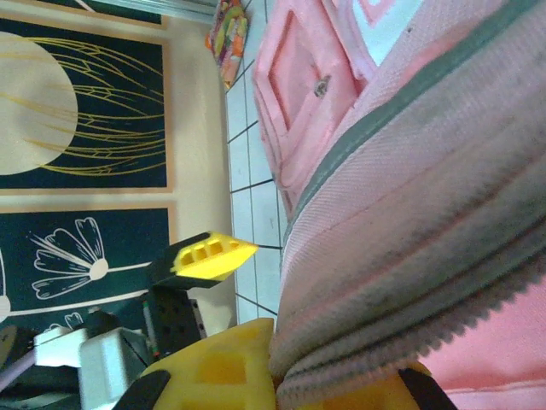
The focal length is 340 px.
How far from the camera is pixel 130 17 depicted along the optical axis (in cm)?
69.3

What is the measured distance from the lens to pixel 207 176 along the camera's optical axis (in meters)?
0.740

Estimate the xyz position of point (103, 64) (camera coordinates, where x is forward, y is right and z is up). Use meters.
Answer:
(0.666, -0.337, 0.287)

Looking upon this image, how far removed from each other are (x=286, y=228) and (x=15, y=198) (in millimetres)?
494

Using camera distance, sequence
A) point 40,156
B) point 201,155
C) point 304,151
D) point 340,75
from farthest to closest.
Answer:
1. point 201,155
2. point 40,156
3. point 304,151
4. point 340,75

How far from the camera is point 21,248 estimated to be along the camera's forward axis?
1.941 feet

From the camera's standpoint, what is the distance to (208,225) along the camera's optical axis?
73.7 centimetres

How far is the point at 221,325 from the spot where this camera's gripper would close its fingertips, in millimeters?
684

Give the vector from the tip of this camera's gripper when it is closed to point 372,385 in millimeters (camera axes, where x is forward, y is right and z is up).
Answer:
(-35, 15, 4)

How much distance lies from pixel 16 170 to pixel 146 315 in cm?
52.1

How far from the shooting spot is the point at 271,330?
7.9 cm

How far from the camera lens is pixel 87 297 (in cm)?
63.1

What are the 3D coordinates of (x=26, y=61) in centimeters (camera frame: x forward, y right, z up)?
(61.0, -45.1, 26.9)

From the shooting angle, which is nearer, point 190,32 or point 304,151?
point 304,151

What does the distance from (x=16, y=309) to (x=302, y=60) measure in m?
0.644

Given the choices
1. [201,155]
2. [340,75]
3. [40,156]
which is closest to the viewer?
[340,75]

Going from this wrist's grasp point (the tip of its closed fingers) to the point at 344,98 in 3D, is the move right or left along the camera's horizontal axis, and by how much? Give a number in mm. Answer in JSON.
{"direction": "right", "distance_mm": 40}

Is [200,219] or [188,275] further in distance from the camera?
[200,219]

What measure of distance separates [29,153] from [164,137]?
9.52 inches

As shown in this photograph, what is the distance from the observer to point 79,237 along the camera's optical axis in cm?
63.2

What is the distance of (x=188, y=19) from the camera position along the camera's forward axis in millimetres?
743

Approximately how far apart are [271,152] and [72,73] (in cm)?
54.6

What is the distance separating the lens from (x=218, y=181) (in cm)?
74.0

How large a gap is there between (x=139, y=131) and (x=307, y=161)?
0.555 metres

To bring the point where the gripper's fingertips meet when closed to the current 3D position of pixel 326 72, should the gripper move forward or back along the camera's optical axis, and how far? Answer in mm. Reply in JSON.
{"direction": "forward", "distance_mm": 124}

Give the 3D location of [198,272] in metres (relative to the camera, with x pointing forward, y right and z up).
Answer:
(0.265, -0.059, -0.051)

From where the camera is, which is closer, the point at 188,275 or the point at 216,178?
the point at 188,275
